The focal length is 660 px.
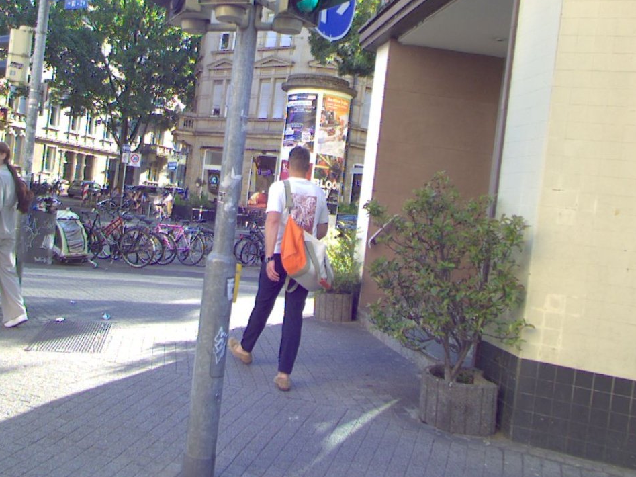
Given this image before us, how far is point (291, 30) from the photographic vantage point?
10.5 feet

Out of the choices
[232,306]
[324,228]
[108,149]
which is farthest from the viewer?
[108,149]

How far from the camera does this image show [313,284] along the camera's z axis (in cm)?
488

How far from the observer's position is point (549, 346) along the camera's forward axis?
4.34 metres

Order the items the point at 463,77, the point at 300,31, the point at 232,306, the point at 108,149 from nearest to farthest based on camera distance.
the point at 300,31 < the point at 463,77 < the point at 232,306 < the point at 108,149

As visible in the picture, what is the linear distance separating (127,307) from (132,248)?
15.7ft

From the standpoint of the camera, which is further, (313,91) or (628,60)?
(313,91)

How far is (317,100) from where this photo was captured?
1399cm

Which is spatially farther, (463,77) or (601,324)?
(463,77)

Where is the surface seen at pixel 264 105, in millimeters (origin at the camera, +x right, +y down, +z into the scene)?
(-2901, -6796, 34944)

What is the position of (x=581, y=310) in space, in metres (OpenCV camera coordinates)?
(1.57, 0.41, 4.30)

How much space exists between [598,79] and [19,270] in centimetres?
510

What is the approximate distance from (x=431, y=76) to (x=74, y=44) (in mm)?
26972

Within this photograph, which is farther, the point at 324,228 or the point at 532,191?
the point at 324,228

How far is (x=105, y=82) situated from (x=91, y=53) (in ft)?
5.09

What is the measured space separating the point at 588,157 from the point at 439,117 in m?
3.57

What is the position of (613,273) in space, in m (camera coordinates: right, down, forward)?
(1.74, 0.19, 4.25)

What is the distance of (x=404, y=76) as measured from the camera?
763cm

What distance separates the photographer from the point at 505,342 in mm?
4582

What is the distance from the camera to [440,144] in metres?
7.78

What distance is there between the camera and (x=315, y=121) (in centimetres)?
1405

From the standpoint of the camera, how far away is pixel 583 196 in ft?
14.1

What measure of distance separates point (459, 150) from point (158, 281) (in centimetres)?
517
